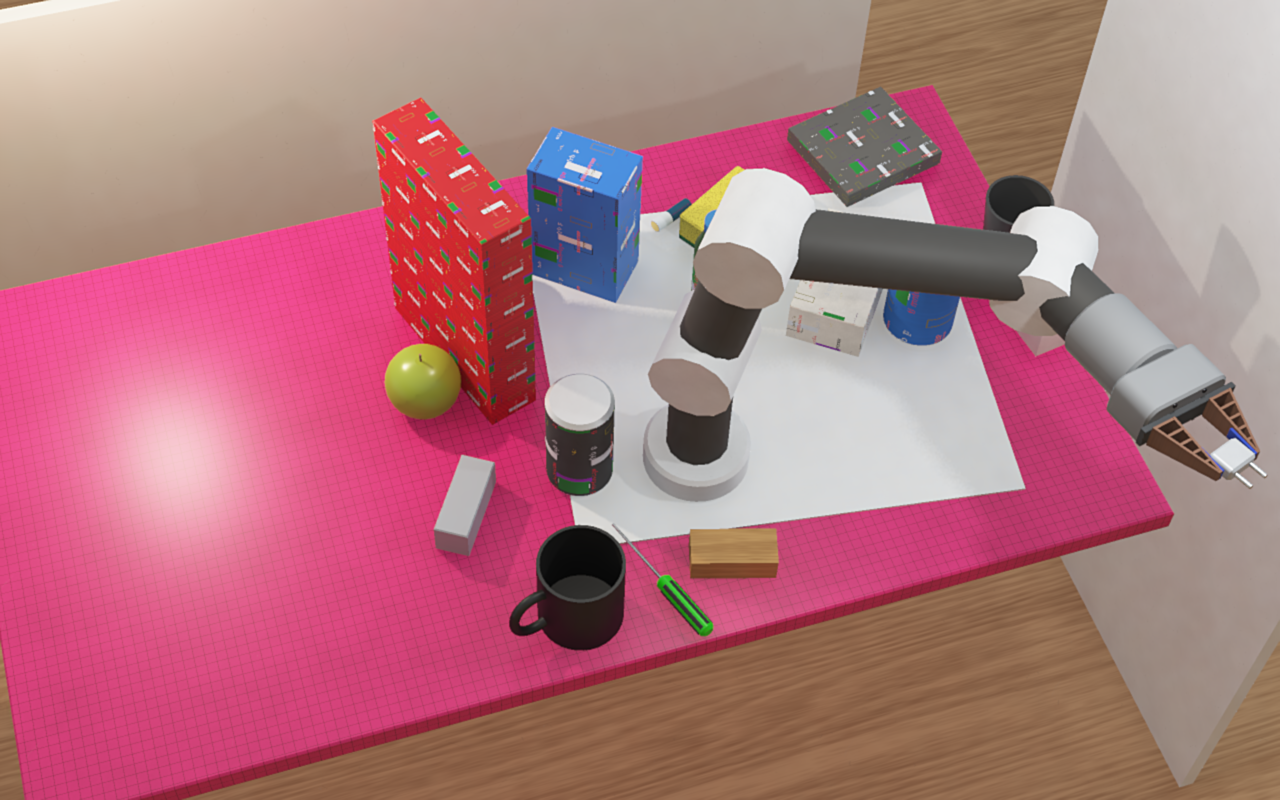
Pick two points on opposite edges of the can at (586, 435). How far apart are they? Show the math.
Actual size ≈ 6.3 cm
Opposite edges: (546, 435), (613, 435)
Size in pixels = 613 - 546 = 67 px
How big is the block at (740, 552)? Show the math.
Actual size ≈ 8.4 cm
Opposite edges: (689, 554), (777, 552)
Size in pixels = sqrt((777 - 689)^2 + (554 - 552)^2) = 88 px
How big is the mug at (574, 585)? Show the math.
Actual size ≈ 11.5 cm
Opposite edges: (559, 645), (590, 526)
Size in pixels = sqrt((590 - 559)^2 + (645 - 526)^2) = 123 px
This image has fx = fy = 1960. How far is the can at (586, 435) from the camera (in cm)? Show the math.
Distance = focal length * actual size / size in pixels = 1960 * 6.3 / 67 = 184.3 cm
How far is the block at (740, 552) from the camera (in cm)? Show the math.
Distance = focal length * actual size / size in pixels = 1960 * 8.4 / 88 = 187.1 cm
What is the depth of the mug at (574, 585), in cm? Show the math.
Distance = focal length * actual size / size in pixels = 1960 * 11.5 / 123 = 183.3 cm
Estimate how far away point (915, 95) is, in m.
2.261
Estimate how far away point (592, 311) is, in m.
2.061
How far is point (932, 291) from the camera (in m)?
1.730
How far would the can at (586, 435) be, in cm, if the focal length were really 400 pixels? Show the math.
Distance = focal length * actual size / size in pixels = 400 * 6.3 / 67 = 37.6 cm
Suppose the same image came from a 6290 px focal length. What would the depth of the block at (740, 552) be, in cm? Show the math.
Distance = focal length * actual size / size in pixels = 6290 * 8.4 / 88 = 600.4 cm
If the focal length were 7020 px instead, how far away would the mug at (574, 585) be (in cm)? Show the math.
Distance = focal length * actual size / size in pixels = 7020 * 11.5 / 123 = 656.3 cm
